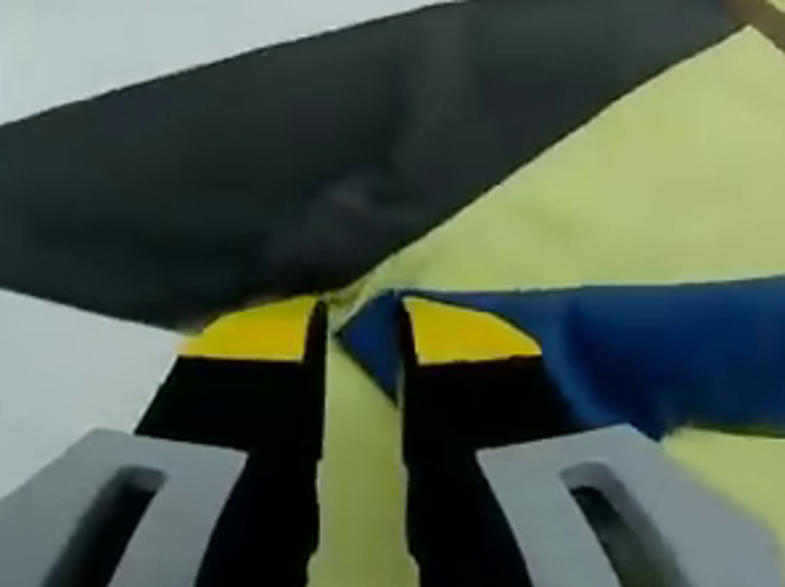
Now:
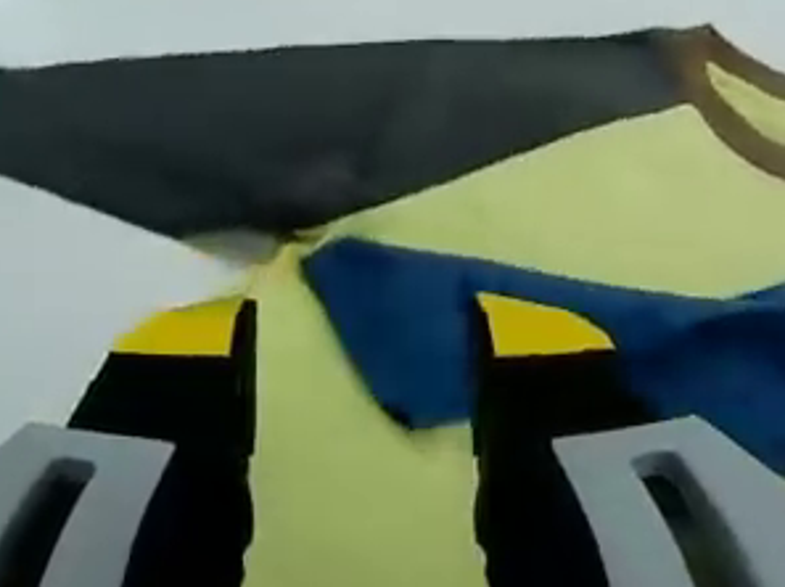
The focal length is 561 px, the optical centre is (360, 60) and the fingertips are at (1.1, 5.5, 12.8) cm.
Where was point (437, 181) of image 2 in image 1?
[484, 183]
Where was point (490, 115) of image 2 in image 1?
[528, 85]
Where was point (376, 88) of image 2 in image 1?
[376, 81]
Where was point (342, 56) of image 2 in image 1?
[322, 49]
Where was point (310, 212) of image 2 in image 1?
[331, 260]
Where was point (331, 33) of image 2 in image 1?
[302, 22]
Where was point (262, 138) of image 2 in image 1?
[247, 170]
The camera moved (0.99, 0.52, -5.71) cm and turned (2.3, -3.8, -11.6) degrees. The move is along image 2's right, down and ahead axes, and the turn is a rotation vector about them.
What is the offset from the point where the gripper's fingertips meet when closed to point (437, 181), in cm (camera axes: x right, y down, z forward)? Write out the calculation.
Same point in image 1: (484, 183)
Lens distortion: small
Without the rotation = (484, 183) rotated by (-2.3, 3.8, 11.6) degrees = (494, 236)
Shift in x = 494 - 437 = 57 px
Pixels from centre = 494 - 360 = 134 px
Depth = (focal length * move right - pixels from centre * move ahead) / shift = (561 * 0.99 - 134 * (-5.71)) / 57 = (555.39 - (-765.14)) / 57 = 1320.53 / 57 = 23.2 cm
Right of the camera = (x - centre x) * depth / focal length = (437 - 360) * 23.2 / 561 = 3.2 cm
Down from the camera = (y - centre y) * depth / focal length = (181 - 60) * 23.2 / 561 = 5.0 cm
Offset = (right, down, depth) - fingertips = (3.2, 5.0, 23.2) - (1.1, 5.5, 12.8) = (2.1, -0.5, 10.4) cm
Would closing now pinch that exact spot? no
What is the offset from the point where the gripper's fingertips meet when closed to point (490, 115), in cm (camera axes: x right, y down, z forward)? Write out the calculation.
Same point in image 1: (528, 85)
Lens distortion: small
Without the rotation = (528, 85) rotated by (-2.3, 3.8, 11.6) degrees = (559, 146)
Shift in x = 559 - 490 = 69 px
Pixels from centre = 559 - 360 = 199 px
Depth = (focal length * move right - pixels from centre * move ahead) / shift = (561 * 0.99 - 199 * (-5.71)) / 69 = (555.39 - (-1136.29)) / 69 = 1691.68 / 69 = 24.5 cm
Right of the camera = (x - centre x) * depth / focal length = (490 - 360) * 24.5 / 561 = 5.7 cm
Down from the camera = (y - centre y) * depth / focal length = (115 - 60) * 24.5 / 561 = 2.4 cm
Offset = (right, down, depth) - fingertips = (5.7, 2.4, 24.5) - (1.1, 5.5, 12.8) = (4.6, -3.1, 11.7) cm
Would closing now pinch that exact spot? no
